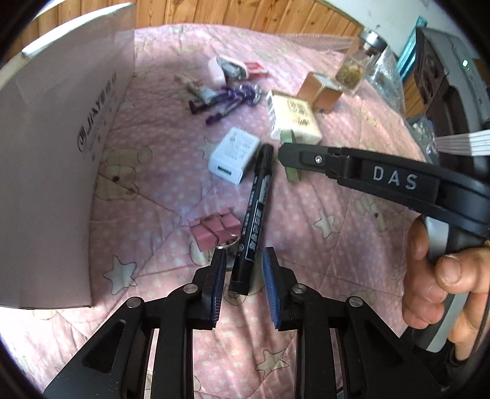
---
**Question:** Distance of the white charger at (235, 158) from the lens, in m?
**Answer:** 0.145 meters.

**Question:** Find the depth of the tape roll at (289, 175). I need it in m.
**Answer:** 0.168 meters.

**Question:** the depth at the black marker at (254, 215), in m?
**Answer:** 0.139 meters.

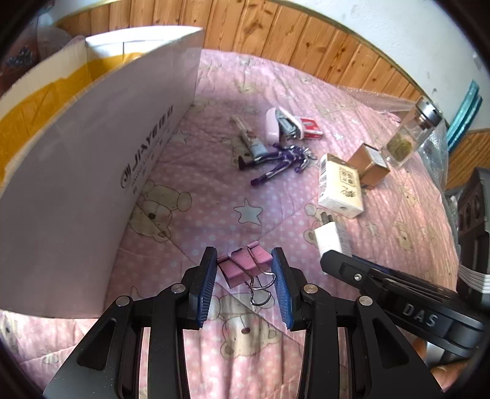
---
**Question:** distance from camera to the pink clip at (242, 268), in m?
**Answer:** 0.113 meters.

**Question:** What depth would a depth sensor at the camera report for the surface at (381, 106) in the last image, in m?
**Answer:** 0.507 meters.

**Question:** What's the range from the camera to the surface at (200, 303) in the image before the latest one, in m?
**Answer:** 0.072 meters.

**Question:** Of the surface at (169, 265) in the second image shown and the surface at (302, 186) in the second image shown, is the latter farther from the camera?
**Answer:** Yes.

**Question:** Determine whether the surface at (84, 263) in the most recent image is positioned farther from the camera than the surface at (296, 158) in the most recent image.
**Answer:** No.

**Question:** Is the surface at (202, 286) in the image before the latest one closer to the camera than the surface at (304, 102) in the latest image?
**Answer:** Yes.

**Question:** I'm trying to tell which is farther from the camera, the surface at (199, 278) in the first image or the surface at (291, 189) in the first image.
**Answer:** The surface at (291, 189) in the first image.

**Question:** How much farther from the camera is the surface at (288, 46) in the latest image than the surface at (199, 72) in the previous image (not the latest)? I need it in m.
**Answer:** 0.185 meters.

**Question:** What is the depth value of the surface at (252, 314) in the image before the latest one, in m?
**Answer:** 0.114 meters.

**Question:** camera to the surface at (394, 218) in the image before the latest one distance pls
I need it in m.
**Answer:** 0.200 meters.

